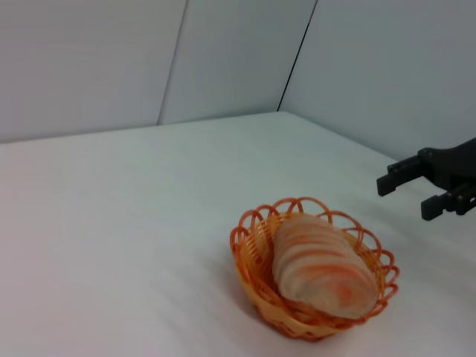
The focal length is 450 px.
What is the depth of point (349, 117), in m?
0.865
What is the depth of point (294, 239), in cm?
33.1
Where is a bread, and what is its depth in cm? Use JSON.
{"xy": [320, 273], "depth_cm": 30.0}
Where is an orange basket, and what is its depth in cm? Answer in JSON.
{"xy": [294, 319], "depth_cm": 30.7}
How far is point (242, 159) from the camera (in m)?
0.613
